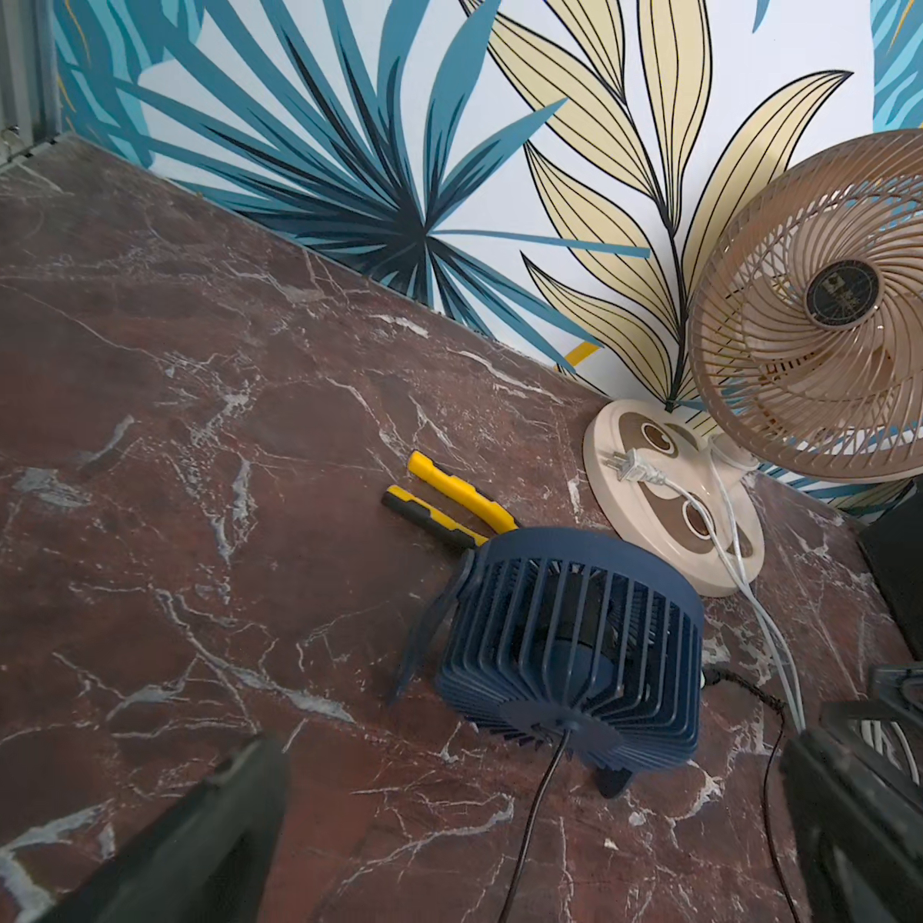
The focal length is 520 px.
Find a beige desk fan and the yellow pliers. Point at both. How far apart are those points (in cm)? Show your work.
Beige desk fan: pixel (885, 293), depth ≈ 35.3 cm
Yellow pliers: pixel (454, 488), depth ≈ 38.2 cm
Difference in the image plane ≈ 32.4 cm
Depth difference = 38.2 − 35.3 = 2.9 cm
Total distance = √(difference in the image plane² + depth difference²) = √(32.4² + 2.9²) = 32.5 cm
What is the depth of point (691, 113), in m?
0.446
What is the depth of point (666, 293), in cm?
55.6
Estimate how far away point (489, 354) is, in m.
0.532
